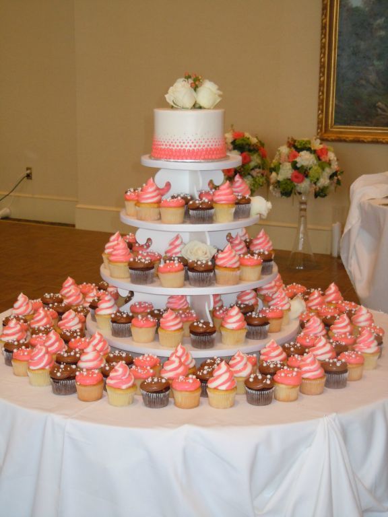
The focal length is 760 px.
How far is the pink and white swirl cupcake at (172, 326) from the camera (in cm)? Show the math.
Edges: (171, 310), (168, 348)
Actual span ≈ 15.9 cm
Span in pixels = √((171 − 168)² + (348 − 310)²) = 38 px
Distance = focal length × actual span / span in pixels = 760 × 15.9 / 38 = 318.0 cm
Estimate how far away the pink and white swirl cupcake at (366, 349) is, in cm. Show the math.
Edges: (359, 333), (376, 366)
Actual span ≈ 16.0 cm
Span in pixels = √((376 − 359)² + (366 − 333)²) = 37 px
Distance = focal length × actual span / span in pixels = 760 × 16.0 / 37 = 328.6 cm
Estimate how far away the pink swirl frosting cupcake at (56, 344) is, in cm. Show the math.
Edges: (48, 333), (61, 351)
Actual span ≈ 9.4 cm
Span in pixels = √((61 − 48)² + (351 − 333)²) = 22 px
Distance = focal length × actual span / span in pixels = 760 × 9.4 / 22 = 324.7 cm
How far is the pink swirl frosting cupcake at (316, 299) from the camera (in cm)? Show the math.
Edges: (315, 289), (315, 309)
Actual span ≈ 10.5 cm
Span in pixels = 309 − 289 = 20 px
Distance = focal length × actual span / span in pixels = 760 × 10.5 / 20 = 399.0 cm
